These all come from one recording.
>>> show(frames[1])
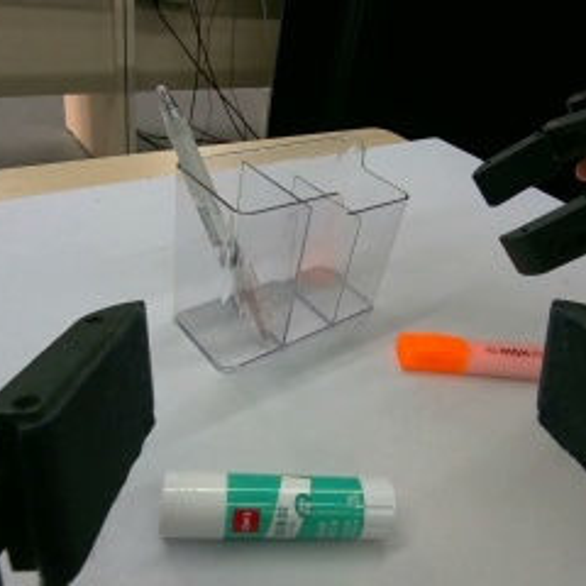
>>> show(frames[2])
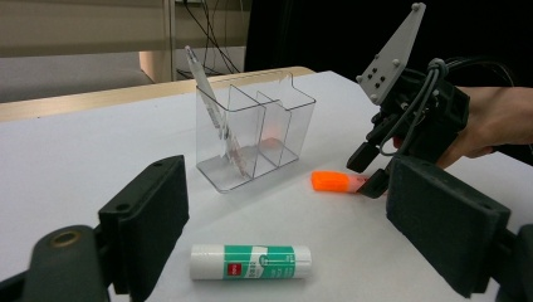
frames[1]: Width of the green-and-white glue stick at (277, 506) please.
0.026 m

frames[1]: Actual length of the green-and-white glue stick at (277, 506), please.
0.094 m

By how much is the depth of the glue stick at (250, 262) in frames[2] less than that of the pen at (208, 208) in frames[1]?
0.045 m

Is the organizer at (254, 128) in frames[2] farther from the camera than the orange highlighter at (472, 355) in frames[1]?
no

